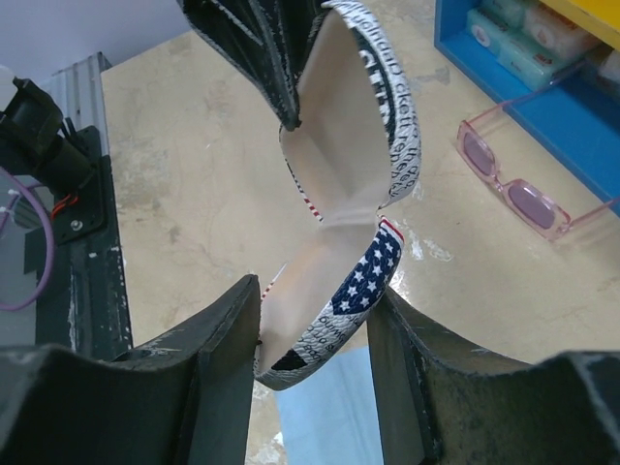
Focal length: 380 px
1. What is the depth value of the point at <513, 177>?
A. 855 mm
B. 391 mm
B
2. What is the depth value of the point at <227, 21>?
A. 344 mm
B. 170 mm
B
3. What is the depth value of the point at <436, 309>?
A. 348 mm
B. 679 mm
A
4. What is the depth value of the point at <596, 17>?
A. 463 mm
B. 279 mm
B
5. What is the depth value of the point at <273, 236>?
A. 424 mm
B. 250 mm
A
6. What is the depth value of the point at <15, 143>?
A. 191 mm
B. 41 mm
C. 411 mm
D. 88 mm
C
